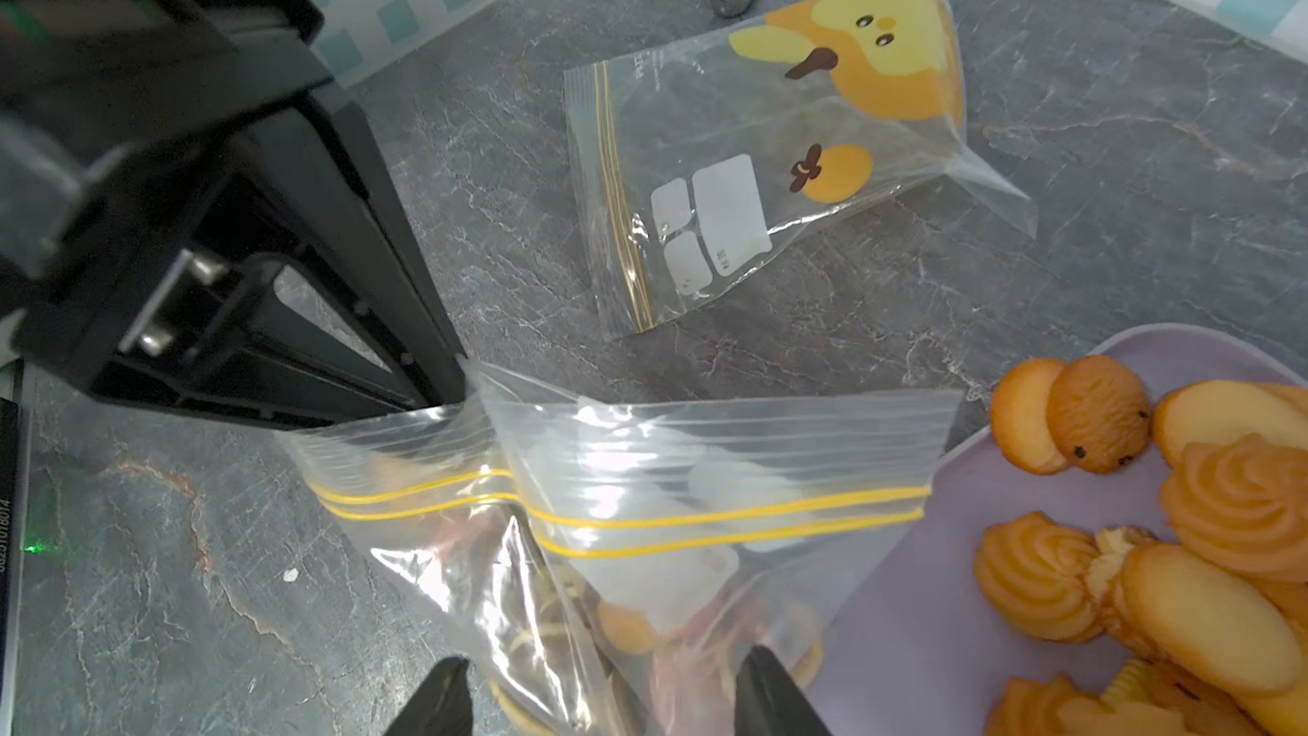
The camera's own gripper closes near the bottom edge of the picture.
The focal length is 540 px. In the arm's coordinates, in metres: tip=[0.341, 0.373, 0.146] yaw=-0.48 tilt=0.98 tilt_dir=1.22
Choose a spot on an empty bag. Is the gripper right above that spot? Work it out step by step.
Empty bag: pixel (755, 163)
Going straight down, the gripper lands at: (659, 707)
Offset right in the image: about 0.060 m
Offset up in the image: about 0.215 m
Image right, in the arm's axes = (cos(yaw), sin(yaw)) = (cos(-0.48), sin(-0.48)) = (0.887, -0.462)
Image up, in the arm's axes = (-sin(yaw), cos(yaw)) = (0.462, 0.887)
Move = offset right * image right + offset up * image up = 0.060 * (0.887, -0.462) + 0.215 * (0.462, 0.887) = (0.153, 0.163) m
Goal = tip + move = (0.341, 0.373) + (0.153, 0.163) = (0.494, 0.536) m
Distance to move = sqrt(0.153^2 + 0.163^2) = 0.224 m
Lined up (within 0.02 m)? 0.224 >= 0.02, so no
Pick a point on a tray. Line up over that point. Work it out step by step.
Tray: pixel (920, 635)
Going straight down, the gripper lands at: (659, 707)
Offset right in the image: about 0.098 m
Offset up in the image: about 0.023 m
Image right, in the arm's axes = (cos(yaw), sin(yaw)) = (cos(-0.48), sin(-0.48)) = (0.887, -0.462)
Image up, in the arm's axes = (-sin(yaw), cos(yaw)) = (0.462, 0.887)
Move = offset right * image right + offset up * image up = 0.098 * (0.887, -0.462) + 0.023 * (0.462, 0.887) = (0.098, -0.025) m
Goal = tip + move = (0.341, 0.373) + (0.098, -0.025) = (0.439, 0.348) m
Distance to move = sqrt(0.098^2 + (-0.025)^2) = 0.101 m
Lined up already (within 0.02 m)? 0.101 >= 0.02, so no
